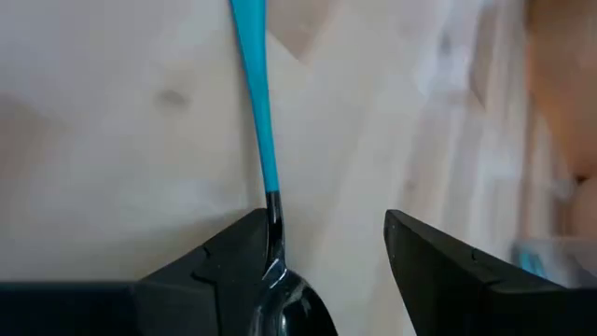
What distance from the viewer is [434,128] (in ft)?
0.664

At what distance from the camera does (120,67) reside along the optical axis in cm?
8.9

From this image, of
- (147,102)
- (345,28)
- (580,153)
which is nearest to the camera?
(147,102)

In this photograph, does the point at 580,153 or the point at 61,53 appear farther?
the point at 580,153

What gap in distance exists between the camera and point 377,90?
16.7 cm

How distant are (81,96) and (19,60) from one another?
0.57 inches

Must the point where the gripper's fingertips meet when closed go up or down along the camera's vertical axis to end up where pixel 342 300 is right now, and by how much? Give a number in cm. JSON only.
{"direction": "down", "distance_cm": 4.0}

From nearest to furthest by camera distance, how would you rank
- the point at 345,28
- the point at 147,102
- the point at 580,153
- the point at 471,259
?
the point at 471,259 < the point at 147,102 < the point at 345,28 < the point at 580,153

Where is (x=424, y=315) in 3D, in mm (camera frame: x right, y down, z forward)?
(33, 38, 79)

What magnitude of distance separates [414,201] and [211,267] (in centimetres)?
14.4

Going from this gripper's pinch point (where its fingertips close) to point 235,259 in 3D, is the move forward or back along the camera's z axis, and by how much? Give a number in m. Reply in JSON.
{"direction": "back", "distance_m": 0.039}

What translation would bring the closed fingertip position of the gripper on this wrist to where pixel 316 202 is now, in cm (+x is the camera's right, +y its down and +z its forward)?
(-0.3, -0.4, 2.2)

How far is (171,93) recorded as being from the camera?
9.8cm

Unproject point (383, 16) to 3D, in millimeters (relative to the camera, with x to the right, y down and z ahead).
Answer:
(50, -91, 178)

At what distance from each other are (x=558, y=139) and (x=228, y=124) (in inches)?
18.28

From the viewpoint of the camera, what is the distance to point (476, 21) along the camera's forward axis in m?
0.268

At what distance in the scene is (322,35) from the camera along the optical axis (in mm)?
144

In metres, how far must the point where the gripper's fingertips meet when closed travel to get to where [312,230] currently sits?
0.021

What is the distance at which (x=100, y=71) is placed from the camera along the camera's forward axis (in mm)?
86

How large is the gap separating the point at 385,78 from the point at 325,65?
0.156ft

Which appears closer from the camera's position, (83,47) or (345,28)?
(83,47)

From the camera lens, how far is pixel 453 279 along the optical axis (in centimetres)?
6.7

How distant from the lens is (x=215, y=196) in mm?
104

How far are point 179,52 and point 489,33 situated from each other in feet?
0.991

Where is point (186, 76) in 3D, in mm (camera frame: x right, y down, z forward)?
(-38, -31, 101)

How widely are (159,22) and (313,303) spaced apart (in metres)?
0.116
